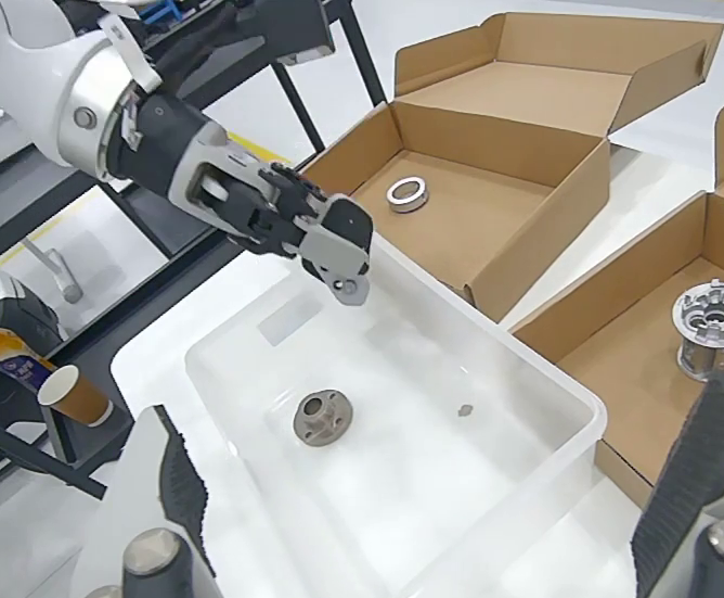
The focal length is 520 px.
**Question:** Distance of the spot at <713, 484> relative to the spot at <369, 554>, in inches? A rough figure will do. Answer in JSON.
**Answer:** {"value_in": 14}

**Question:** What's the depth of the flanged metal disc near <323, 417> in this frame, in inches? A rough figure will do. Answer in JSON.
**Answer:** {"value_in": 18}

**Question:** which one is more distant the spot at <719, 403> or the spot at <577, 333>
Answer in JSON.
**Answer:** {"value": "spot at <577, 333>"}

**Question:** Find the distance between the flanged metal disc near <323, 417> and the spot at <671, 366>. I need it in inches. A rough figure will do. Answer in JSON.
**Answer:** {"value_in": 11}

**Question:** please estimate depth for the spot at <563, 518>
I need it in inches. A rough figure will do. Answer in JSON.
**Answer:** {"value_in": 13}

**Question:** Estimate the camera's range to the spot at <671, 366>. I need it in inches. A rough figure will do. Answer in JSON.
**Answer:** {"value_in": 14}

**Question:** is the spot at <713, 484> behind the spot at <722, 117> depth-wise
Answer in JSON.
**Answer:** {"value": false}

